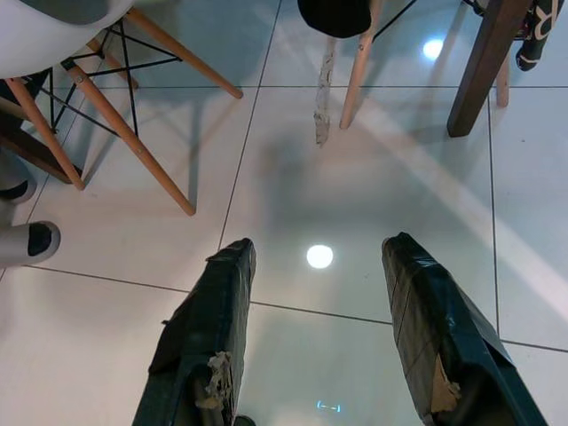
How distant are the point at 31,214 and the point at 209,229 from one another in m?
0.502

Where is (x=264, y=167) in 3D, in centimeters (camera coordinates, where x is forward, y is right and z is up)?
(84.0, -4.6, 9.6)

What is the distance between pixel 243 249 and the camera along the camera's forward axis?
0.095 m

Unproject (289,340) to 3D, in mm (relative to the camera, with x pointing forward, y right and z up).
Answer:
(676, 9, -248)

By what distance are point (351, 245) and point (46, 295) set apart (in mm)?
707

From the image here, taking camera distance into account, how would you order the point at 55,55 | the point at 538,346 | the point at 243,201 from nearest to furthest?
the point at 55,55 < the point at 538,346 < the point at 243,201

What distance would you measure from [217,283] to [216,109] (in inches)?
35.74

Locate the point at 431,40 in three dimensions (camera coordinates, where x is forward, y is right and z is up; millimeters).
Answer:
(874, 358, 409)

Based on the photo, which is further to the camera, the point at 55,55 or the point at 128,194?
the point at 128,194

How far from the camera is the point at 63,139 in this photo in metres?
0.996

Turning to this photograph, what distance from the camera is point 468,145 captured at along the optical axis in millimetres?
759

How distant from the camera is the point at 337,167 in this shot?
80.9 centimetres

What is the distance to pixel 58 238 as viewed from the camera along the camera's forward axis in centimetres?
87.5

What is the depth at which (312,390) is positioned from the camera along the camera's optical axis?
0.636 m

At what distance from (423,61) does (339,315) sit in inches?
24.55

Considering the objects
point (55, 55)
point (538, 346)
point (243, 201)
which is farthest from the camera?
point (243, 201)

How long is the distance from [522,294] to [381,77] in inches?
21.77

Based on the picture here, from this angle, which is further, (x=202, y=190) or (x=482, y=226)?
(x=202, y=190)

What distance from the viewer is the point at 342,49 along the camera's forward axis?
92.0 centimetres

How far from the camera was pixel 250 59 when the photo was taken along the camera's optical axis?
96.8cm

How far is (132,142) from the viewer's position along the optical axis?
0.677 m

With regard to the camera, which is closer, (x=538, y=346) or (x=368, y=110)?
(x=538, y=346)

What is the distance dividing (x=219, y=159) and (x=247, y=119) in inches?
4.88
